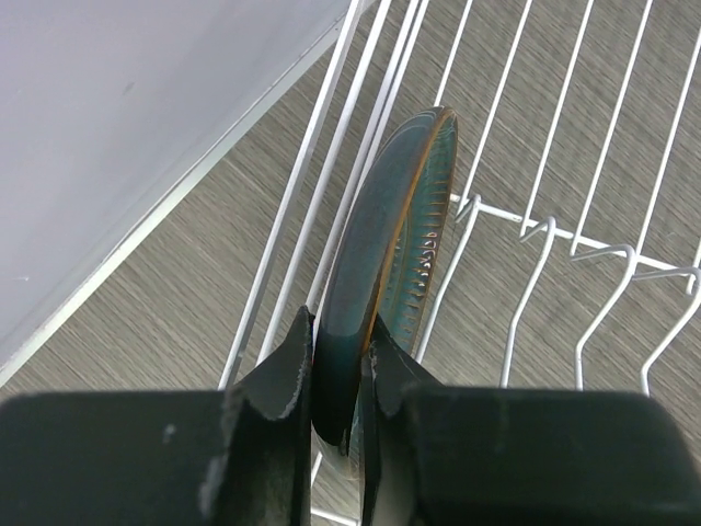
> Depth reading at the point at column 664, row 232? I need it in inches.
9.3 inches
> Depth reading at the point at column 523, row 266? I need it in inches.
9.3 inches
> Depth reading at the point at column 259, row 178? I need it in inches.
9.4 inches
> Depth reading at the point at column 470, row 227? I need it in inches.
9.3 inches
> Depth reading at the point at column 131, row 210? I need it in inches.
9.3 inches
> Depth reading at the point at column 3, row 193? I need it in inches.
7.2 inches
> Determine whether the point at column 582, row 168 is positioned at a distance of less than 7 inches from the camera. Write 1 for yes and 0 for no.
0
